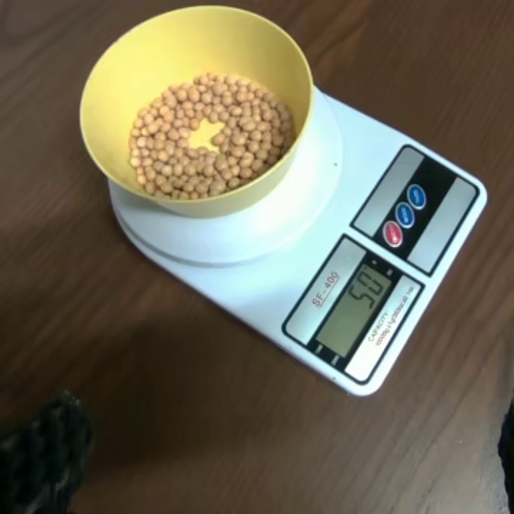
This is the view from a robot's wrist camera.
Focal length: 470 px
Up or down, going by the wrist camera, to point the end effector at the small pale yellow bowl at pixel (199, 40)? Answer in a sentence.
It has to go up to point at the small pale yellow bowl at pixel (199, 40).
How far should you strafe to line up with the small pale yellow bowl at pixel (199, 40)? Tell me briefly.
5.7 centimeters to the left, approximately.
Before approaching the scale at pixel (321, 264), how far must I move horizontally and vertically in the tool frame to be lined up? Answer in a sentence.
To line the gripper up with the scale at pixel (321, 264) in its own frame, it should move 1.3 centimeters to the right and 4.8 centimeters down.
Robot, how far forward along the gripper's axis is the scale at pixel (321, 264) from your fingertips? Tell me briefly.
About 16.5 centimeters.
